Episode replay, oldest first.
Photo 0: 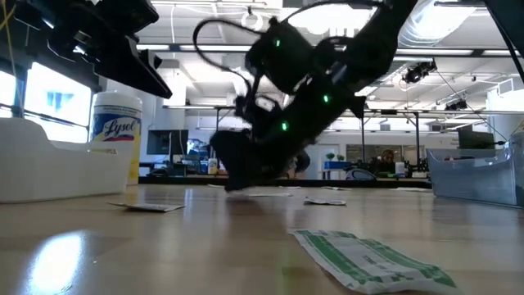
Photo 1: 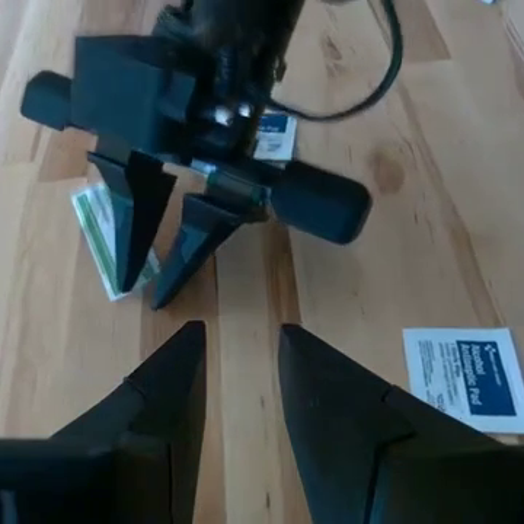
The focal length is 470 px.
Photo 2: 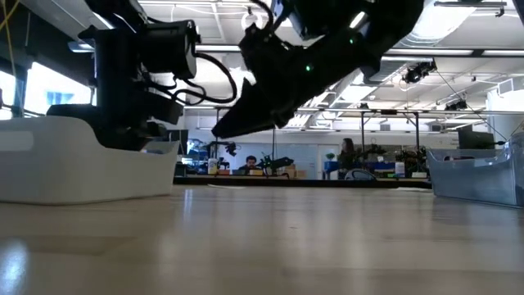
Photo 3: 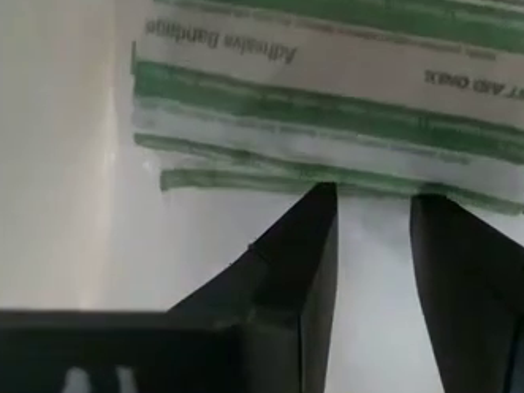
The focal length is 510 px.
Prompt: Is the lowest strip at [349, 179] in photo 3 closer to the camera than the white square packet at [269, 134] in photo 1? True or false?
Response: True

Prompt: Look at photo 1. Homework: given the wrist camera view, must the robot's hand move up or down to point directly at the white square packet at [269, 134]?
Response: Up

